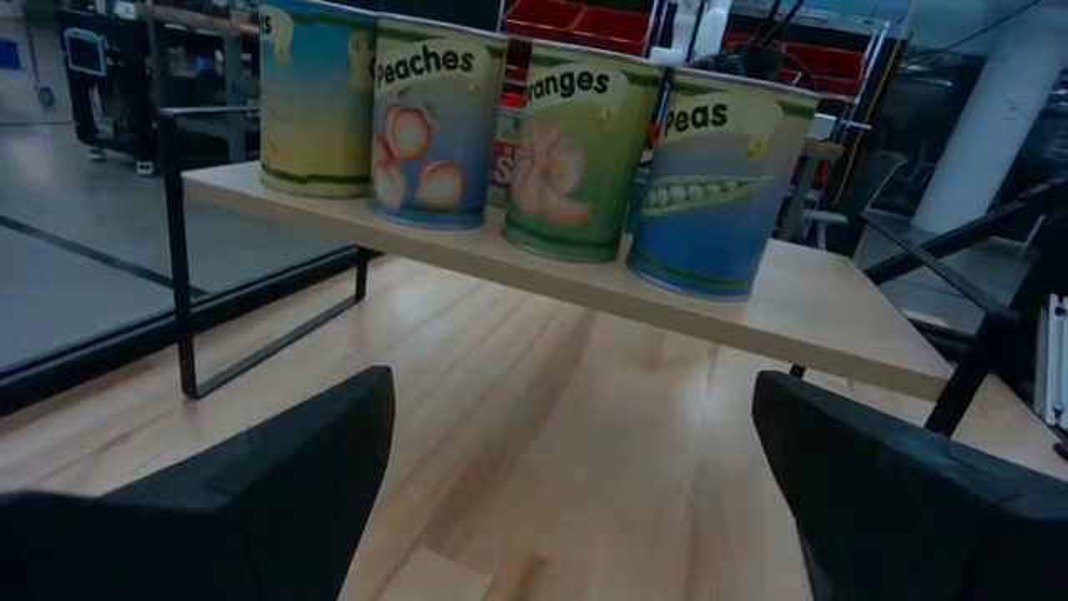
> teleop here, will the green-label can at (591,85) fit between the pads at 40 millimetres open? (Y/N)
N
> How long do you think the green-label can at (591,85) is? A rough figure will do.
96 millimetres
